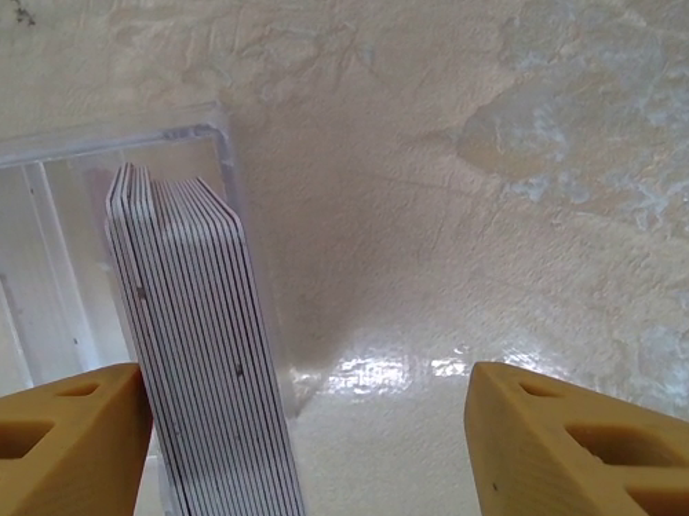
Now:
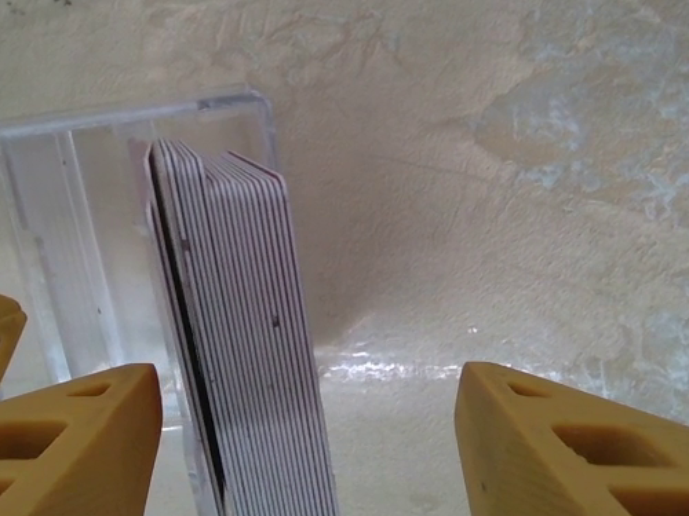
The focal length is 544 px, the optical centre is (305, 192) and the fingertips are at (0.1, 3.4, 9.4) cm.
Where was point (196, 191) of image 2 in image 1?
[148, 235]
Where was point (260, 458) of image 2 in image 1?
[231, 510]
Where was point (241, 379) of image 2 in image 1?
[207, 431]
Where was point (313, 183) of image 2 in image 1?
[292, 202]
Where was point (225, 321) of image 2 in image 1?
[186, 372]
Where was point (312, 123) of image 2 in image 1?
[288, 140]
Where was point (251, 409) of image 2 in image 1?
[218, 461]
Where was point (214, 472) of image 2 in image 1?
out of view
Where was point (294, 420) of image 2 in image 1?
[263, 471]
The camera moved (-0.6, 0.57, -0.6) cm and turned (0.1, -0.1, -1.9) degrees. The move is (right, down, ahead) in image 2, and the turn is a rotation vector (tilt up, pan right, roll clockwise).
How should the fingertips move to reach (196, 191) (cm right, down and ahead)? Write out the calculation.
Match in image 1: (148, 235)
Lens distortion: small
Corrected for the turn = (148, 235) rotated by (-0.1, 0.1, 1.9) degrees = (148, 231)
Disparity in x = 148 − 196 = -48 px
Pixels from centre = 148 − 305 = -157 px
Depth = (focal length × move right − pixels from centre × move ahead) ÷ disparity = (544 × (-0.6) − (-157) × (-0.6)) ÷ (-48) = (-326.4 − 94.2) ÷ (-48) = -420.6 ÷ (-48) = 8.8 cm
Right of the camera = (x − centre x) × depth ÷ focal length = (196 − 305) × 8.8 ÷ 544 = -1.8 cm
Down from the camera = (y − centre y) × depth ÷ focal length = (191 − 192) × 8.8 ÷ 544 = 0.0 cm
Offset = (right, down, depth) − fingertips = (-1.8, 0.0, 8.8) − (0.1, 3.4, 9.4) = (-1.9, -3.4, -0.6) cm
Between the fingers? no
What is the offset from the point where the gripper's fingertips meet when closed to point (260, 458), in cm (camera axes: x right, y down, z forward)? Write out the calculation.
Match in image 1: (231, 510)
Lens distortion: small
Corrected for the turn = (231, 510) rotated by (-0.1, 0.1, 1.9) degrees = (221, 509)
Disparity in y = 509 − 458 = 51 px
Pixels from centre = 509 − 192 = 317 px
Depth = (focal length × move down − pixels from centre × move ahead) ÷ disparity = (544 × 0.57 − 317 × (-0.6)) ÷ 51 = (310.08 − (-190.2)) ÷ 51 = 500.28 ÷ 51 = 9.8 cm
Right of the camera = (x − centre x) × depth ÷ focal length = (260 − 305) × 9.8 ÷ 544 = -0.8 cm
Down from the camera = (y − centre y) × depth ÷ focal length = (458 − 192) × 9.8 ÷ 544 = 4.8 cm
Offset = (right, down, depth) − fingertips = (-0.8, 4.8, 9.8) − (0.1, 3.4, 9.4) = (-0.9, 1.4, 0.4) cm
Between the fingers? maybe
